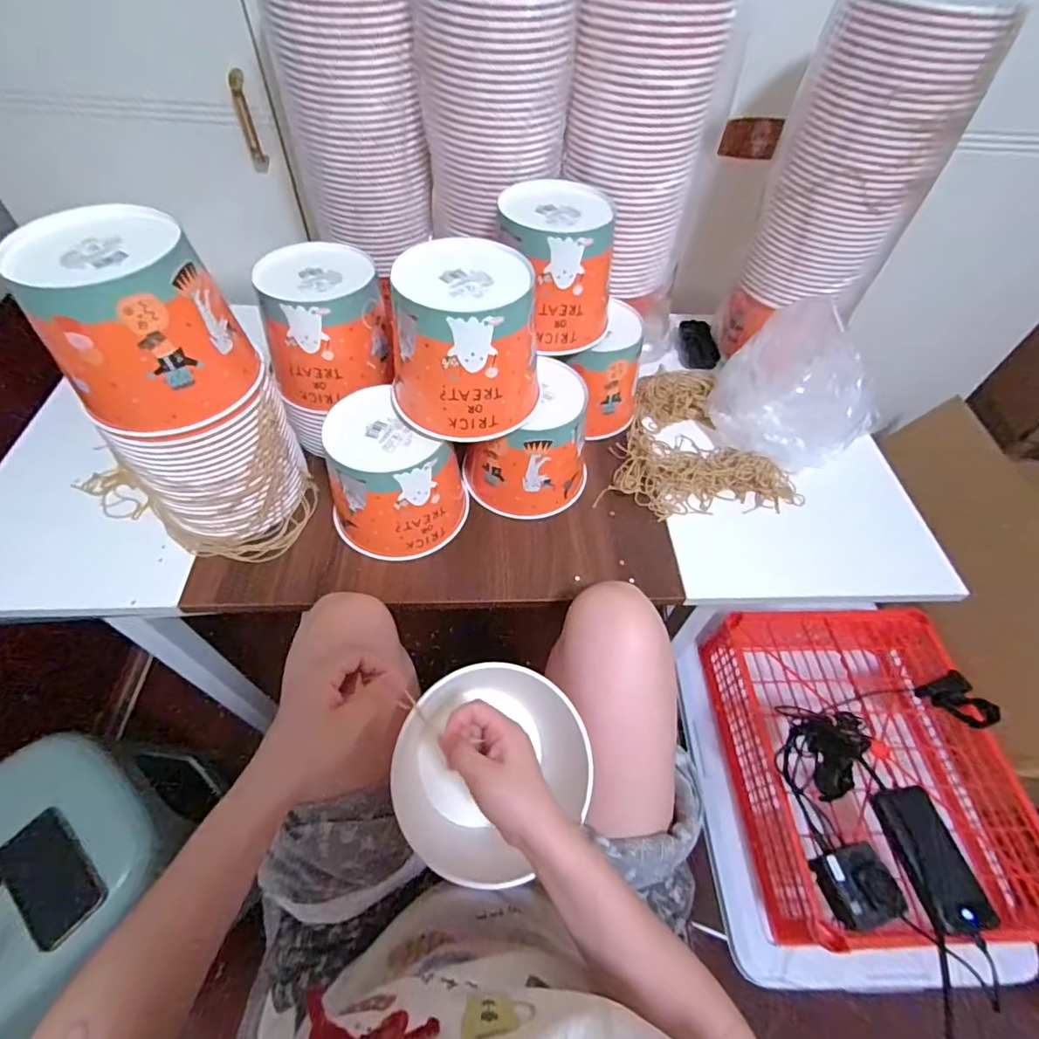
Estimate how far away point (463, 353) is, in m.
0.448
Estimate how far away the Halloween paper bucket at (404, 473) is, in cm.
57.2
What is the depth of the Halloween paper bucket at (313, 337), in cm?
59.4
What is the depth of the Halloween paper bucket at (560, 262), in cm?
59.7
